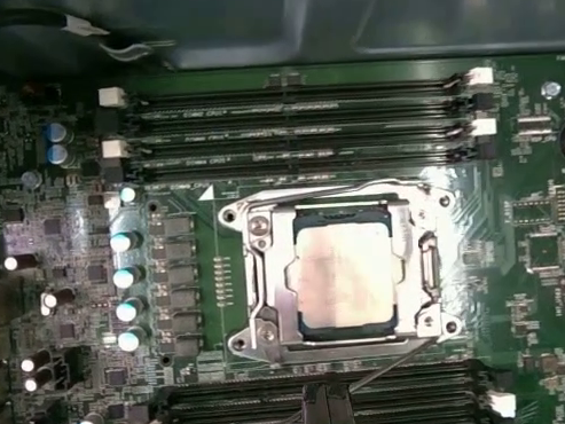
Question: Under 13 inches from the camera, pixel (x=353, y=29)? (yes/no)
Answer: Yes.

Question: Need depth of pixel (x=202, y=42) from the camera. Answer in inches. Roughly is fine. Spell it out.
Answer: Seven inches.

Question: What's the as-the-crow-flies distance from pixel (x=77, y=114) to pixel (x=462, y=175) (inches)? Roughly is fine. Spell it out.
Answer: Seven inches.

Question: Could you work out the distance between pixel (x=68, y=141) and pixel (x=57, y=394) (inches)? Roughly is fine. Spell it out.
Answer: Four inches.

